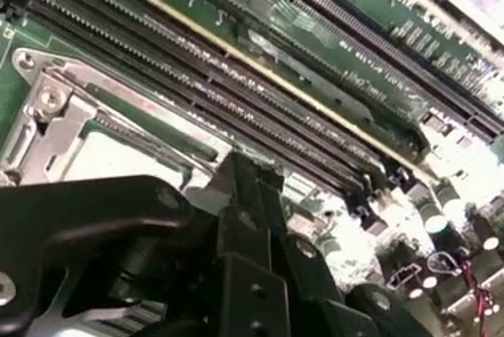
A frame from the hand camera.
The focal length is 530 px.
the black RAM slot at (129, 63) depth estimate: 16.9 cm
